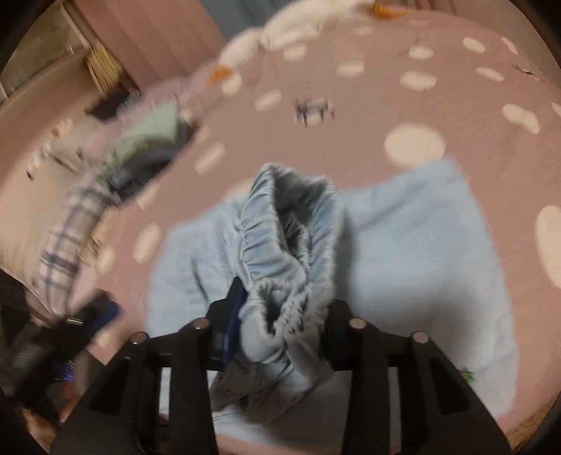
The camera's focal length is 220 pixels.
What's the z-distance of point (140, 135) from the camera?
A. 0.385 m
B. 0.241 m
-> A. 0.385 m
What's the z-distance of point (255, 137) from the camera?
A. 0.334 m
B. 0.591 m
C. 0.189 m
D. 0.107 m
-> A. 0.334 m
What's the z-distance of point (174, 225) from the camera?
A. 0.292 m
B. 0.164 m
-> A. 0.292 m
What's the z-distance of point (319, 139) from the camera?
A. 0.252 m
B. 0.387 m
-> A. 0.252 m
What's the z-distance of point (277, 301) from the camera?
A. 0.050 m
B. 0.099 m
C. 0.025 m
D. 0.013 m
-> B. 0.099 m
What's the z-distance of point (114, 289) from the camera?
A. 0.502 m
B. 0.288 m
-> B. 0.288 m
